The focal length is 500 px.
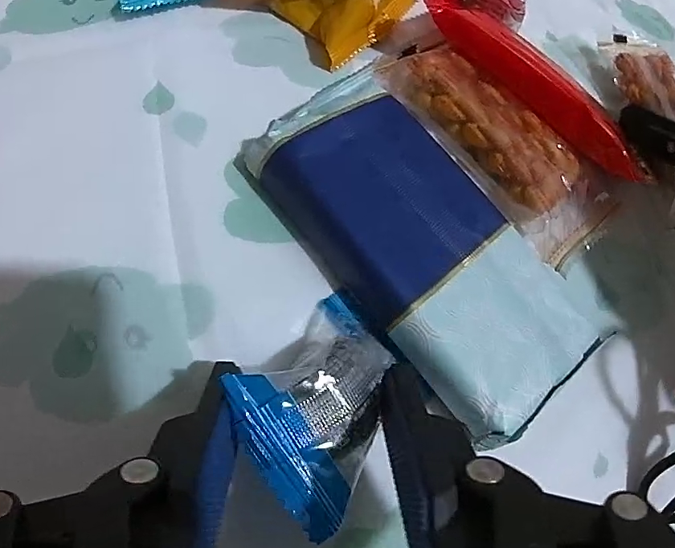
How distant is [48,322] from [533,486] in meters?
0.125

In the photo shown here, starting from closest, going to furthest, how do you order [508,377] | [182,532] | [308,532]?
[182,532] → [308,532] → [508,377]

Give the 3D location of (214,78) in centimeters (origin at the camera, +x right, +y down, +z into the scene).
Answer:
(-4.4, -7.0, 16.4)

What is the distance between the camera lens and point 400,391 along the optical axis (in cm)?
10.9

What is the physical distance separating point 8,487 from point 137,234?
83 millimetres

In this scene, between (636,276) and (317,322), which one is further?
(636,276)

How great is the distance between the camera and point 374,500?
0.408 ft

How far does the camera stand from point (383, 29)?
184mm

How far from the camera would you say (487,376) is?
12.8 centimetres

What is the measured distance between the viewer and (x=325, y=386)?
0.378 feet

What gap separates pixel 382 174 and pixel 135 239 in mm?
75

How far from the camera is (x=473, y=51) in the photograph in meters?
0.169

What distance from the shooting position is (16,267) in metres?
0.124

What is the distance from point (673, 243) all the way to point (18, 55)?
292mm

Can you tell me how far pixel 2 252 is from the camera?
124 mm

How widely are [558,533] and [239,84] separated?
0.164m

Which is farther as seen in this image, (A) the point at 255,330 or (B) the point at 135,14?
(B) the point at 135,14

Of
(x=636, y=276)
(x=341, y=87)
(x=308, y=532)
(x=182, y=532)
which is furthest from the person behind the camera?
(x=636, y=276)

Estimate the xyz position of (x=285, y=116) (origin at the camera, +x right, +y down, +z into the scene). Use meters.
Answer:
(-0.016, -0.048, 0.145)

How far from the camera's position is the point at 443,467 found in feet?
0.273

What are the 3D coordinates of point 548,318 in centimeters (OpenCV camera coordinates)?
(6.3, 1.4, 13.9)

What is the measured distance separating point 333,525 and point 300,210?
8.5cm

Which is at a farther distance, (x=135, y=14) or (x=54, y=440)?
(x=135, y=14)
